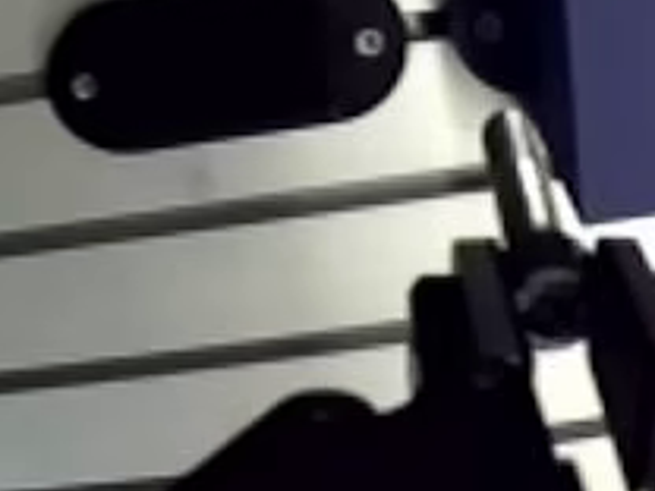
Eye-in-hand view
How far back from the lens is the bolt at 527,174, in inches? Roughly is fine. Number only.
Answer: 8
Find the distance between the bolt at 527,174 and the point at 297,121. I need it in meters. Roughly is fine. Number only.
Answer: 0.15
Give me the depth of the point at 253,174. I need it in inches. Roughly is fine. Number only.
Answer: 14
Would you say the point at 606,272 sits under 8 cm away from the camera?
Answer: no
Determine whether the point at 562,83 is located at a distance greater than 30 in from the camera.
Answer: no
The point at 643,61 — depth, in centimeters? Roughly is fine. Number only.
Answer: 28
